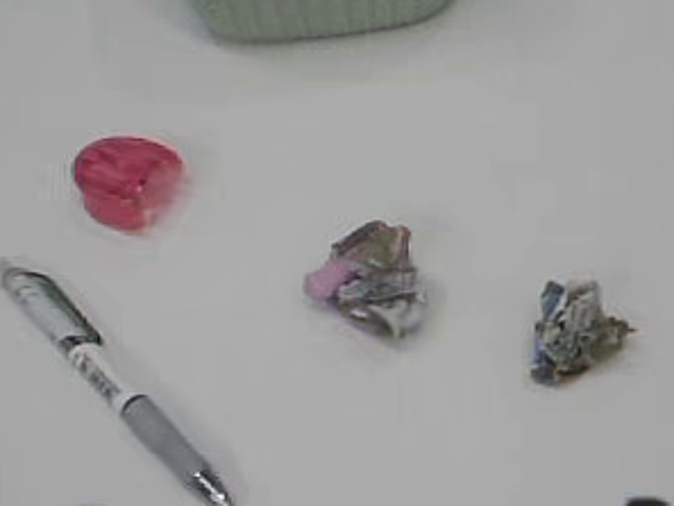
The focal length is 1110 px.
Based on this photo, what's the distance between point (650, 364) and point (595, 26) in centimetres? 18.6
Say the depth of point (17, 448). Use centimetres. 39.1
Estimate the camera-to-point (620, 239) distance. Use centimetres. 42.4
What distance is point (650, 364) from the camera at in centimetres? 38.7
